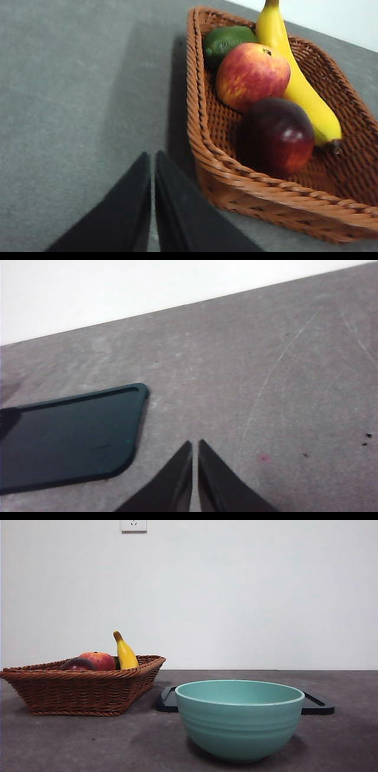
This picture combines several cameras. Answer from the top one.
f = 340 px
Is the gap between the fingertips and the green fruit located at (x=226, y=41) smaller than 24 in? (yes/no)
yes
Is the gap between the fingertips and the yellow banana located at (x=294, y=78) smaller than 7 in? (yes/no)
no
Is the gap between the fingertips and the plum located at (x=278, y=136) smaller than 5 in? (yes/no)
no
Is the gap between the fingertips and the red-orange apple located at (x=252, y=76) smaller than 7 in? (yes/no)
no
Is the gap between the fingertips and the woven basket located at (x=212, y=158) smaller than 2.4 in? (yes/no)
no
